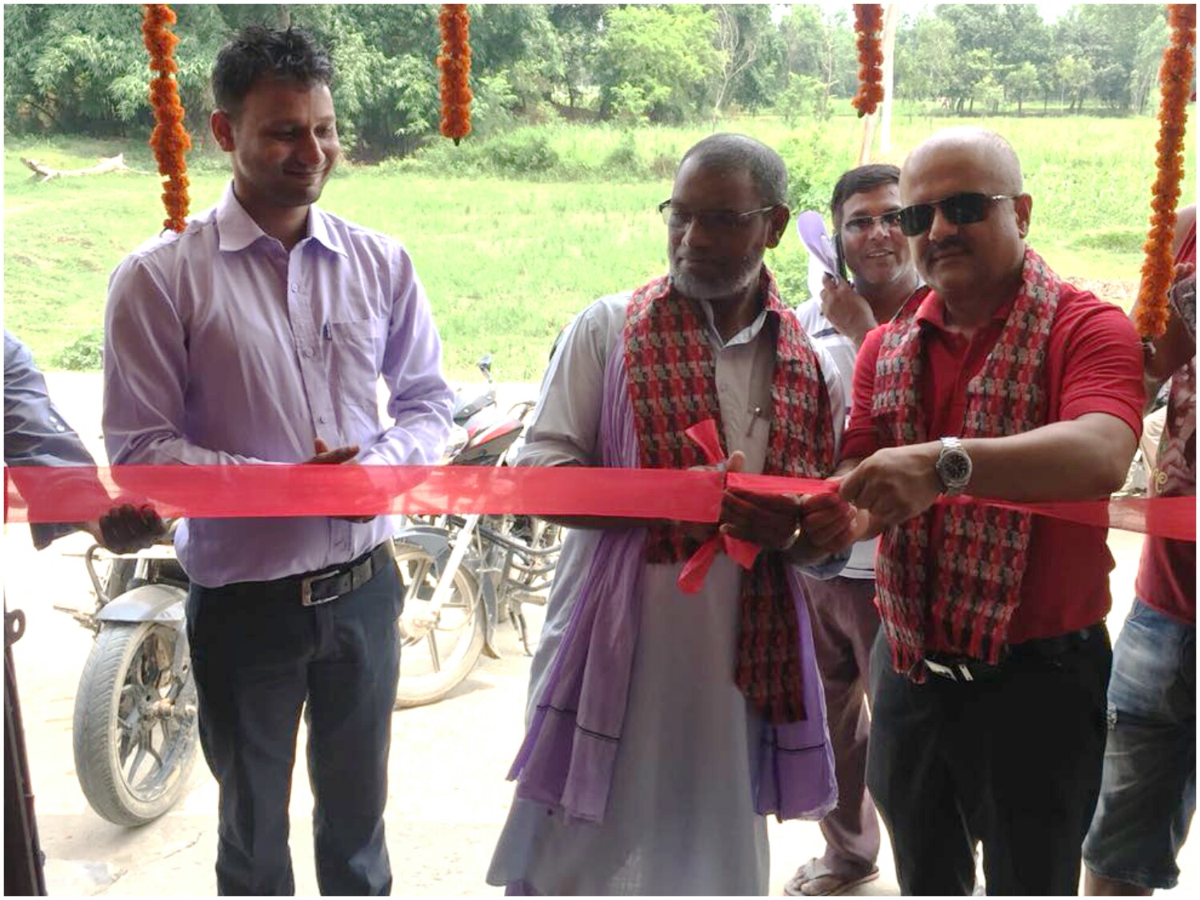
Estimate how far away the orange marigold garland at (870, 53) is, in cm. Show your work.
Edge pixels: (868, 3), (868, 115)
Real size ≈ 25.0 cm
Apparent size = 115 − 3 = 112 px
Focal length ≈ 1150 px
Depth = focal length × real size / apparent size = 1150 × 25.0 / 112 = 256.7 cm
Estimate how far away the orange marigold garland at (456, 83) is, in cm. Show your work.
Edge pixels: (452, 4), (456, 144)
Real size ≈ 29.8 cm
Apparent size = √((456 − 452)² + (144 − 4)²) = 140 px
Depth = focal length × real size / apparent size = 1150 × 29.8 / 140 = 244.8 cm
